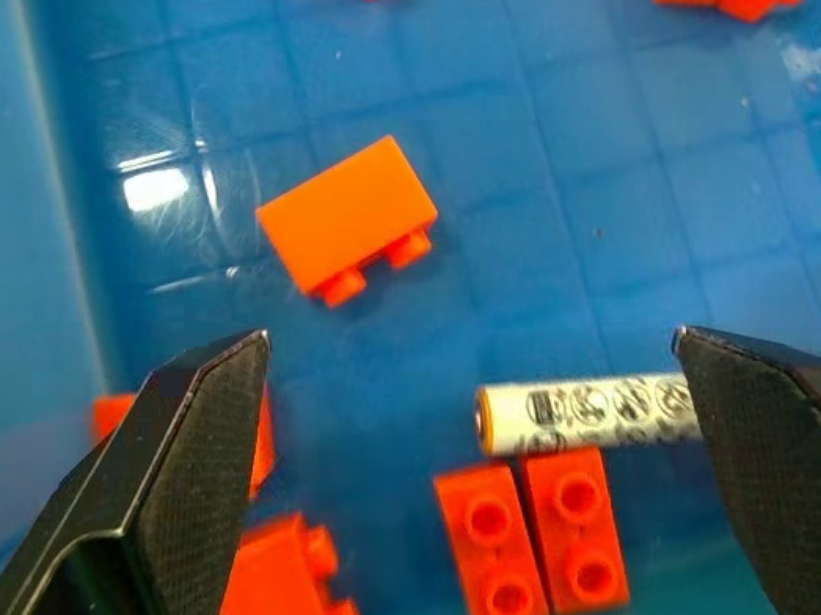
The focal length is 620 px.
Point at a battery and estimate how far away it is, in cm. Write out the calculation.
Location: (633, 410)
Endpoints: (585, 380), (589, 444)
Size in the image = sqrt((589 - 585)^2 + (444 - 380)^2) = 64 px
Real size ≈ 1.3 cm
Depth = focal length * real size / size in the image = 620 * 1.3 / 64 = 12.6 cm
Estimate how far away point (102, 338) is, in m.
0.132
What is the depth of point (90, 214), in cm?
13.6
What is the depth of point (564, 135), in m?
0.147
